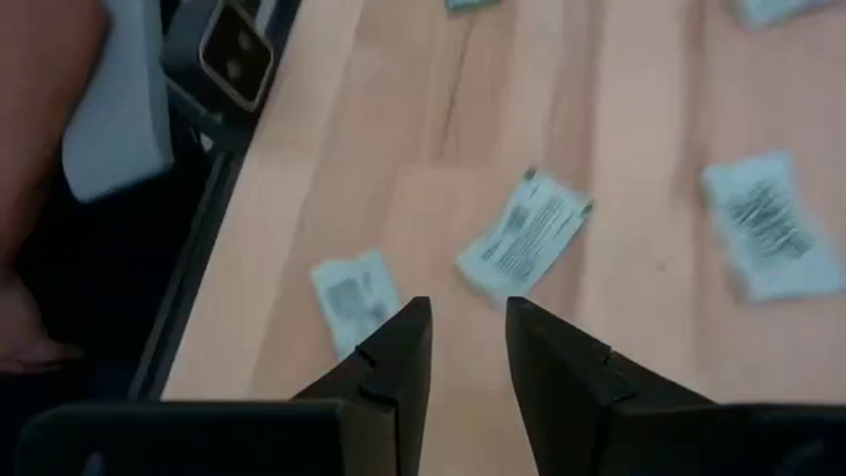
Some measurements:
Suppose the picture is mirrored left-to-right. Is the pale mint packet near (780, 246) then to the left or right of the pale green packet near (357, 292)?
left
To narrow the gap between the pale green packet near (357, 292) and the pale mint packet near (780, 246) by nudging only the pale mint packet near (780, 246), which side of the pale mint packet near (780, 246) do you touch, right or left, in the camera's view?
right
